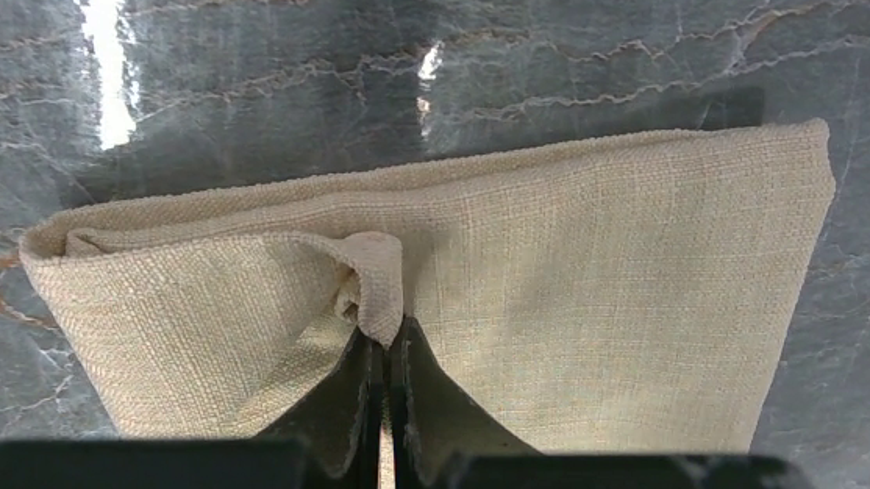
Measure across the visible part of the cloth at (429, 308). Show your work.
Real size ≈ 17.8 cm
Endpoints: (66, 333), (800, 284)
Size in the image = √((800 − 66)² + (333 − 284)²) = 736 px
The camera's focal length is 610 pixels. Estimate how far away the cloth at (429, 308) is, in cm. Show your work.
Depth = focal length × real size / size in the image = 610 × 17.8 / 736 = 14.8 cm
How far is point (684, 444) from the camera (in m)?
0.189
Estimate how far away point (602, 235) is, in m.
0.144
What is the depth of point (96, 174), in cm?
12.5
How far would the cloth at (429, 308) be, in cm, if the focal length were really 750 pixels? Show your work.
Depth = focal length × real size / size in the image = 750 × 17.8 / 736 = 18.1 cm
